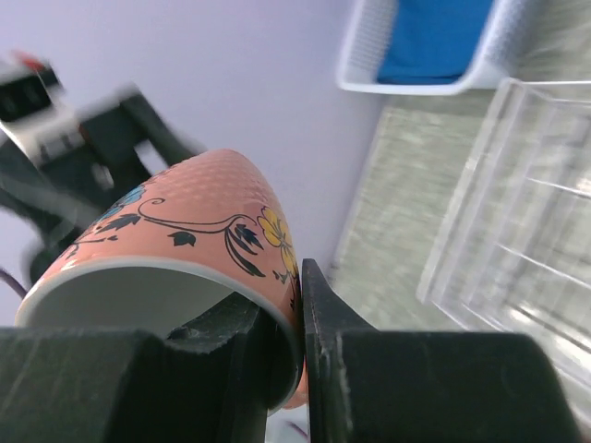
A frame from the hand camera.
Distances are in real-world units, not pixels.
spatial distance the spot at <287, 114> to the spot at <528, 234>: 18.5 inches
foreground pick, the spot at <348, 111> vs the spot at <528, 234>: the spot at <528, 234>
lens-to-spot at <451, 315> distance: 21.1 inches
